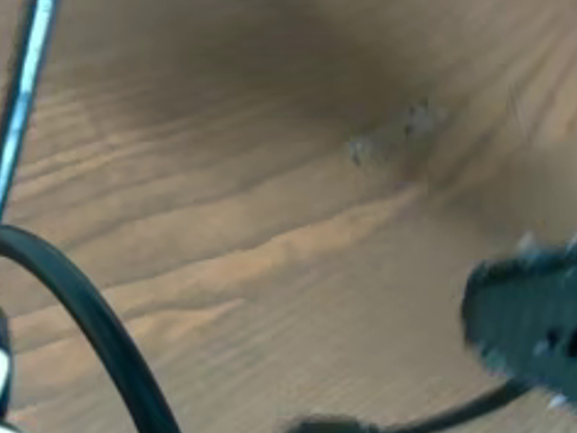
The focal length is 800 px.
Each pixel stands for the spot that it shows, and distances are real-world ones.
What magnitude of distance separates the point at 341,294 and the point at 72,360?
142 millimetres

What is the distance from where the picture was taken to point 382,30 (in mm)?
461

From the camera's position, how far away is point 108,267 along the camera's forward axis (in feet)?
1.060

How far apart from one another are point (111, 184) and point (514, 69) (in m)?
0.296

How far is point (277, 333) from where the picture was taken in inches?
14.31

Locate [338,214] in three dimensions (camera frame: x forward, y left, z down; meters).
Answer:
(0.405, -0.024, -0.001)

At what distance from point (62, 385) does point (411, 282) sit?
0.197 meters

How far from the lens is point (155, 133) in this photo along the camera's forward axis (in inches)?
13.96

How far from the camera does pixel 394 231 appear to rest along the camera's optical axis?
1.390 feet

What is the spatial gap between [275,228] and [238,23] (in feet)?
0.345

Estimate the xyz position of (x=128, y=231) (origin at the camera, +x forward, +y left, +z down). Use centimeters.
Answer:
(33.3, 6.9, 0.6)

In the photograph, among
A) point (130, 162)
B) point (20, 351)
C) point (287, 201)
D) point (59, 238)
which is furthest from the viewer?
point (287, 201)

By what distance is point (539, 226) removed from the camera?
49.6cm

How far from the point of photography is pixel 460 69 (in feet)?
1.614

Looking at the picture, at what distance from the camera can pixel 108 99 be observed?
346mm

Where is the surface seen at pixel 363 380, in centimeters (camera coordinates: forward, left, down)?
(38.5, -3.5, 7.9)

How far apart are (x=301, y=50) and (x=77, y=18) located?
124 mm

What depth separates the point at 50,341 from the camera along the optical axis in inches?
11.81

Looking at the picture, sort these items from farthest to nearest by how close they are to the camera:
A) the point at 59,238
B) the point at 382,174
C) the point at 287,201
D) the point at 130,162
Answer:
the point at 382,174 → the point at 287,201 → the point at 130,162 → the point at 59,238

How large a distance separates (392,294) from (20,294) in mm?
193

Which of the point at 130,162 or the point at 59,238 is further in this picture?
the point at 130,162

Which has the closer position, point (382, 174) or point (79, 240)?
point (79, 240)

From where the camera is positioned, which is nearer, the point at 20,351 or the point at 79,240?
the point at 20,351
